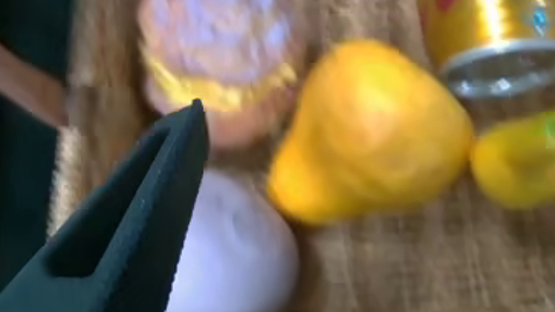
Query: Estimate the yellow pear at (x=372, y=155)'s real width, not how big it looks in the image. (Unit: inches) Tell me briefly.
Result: In reality, the yellow pear at (x=372, y=155) is 2.7 inches wide.
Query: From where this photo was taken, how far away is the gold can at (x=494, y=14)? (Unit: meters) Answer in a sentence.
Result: The camera is separated from the gold can at (x=494, y=14) by 0.195 meters.
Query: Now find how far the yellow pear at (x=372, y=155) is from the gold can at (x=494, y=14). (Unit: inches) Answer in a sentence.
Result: The real-world distance between the gold can at (x=494, y=14) and the yellow pear at (x=372, y=155) is approximately 3.0 inches.
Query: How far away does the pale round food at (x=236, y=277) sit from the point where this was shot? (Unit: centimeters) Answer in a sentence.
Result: The camera sees the pale round food at (x=236, y=277) at a depth of 18.1 centimeters.
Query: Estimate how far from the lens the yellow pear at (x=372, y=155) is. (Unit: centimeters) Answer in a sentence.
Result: In this image, the depth of the yellow pear at (x=372, y=155) is roughly 17.8 centimeters.
